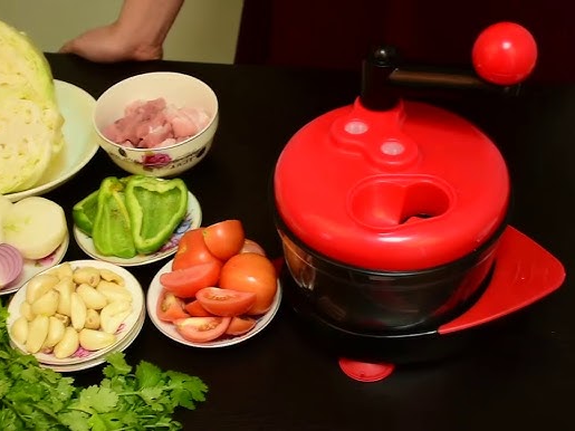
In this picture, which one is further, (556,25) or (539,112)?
(556,25)

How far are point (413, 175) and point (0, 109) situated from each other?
1.85 ft

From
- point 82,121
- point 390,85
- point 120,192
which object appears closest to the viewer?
point 390,85

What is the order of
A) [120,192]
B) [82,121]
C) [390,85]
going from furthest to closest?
[82,121] > [120,192] > [390,85]

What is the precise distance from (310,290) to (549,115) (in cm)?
50

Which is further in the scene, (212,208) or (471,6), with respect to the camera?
(471,6)

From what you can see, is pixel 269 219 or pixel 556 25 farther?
pixel 556 25

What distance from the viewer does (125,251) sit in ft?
2.97

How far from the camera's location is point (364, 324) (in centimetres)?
77

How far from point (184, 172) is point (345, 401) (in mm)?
410

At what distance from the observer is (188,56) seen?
6.51 ft

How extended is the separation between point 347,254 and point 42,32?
5.03 ft

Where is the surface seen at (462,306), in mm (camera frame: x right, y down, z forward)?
(179, 93, 779)

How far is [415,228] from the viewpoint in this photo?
0.69m

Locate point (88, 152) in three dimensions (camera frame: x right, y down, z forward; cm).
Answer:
(-27, -9, 104)

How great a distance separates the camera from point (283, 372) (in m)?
0.80

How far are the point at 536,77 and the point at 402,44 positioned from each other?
24 cm

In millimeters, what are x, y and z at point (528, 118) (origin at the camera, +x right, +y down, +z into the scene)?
(339, -136, 1071)

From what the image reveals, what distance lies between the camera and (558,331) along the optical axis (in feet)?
2.69

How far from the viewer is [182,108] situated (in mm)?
1057

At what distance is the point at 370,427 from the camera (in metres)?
0.75

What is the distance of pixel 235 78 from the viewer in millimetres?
1176

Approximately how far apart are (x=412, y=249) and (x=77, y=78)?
0.72 m
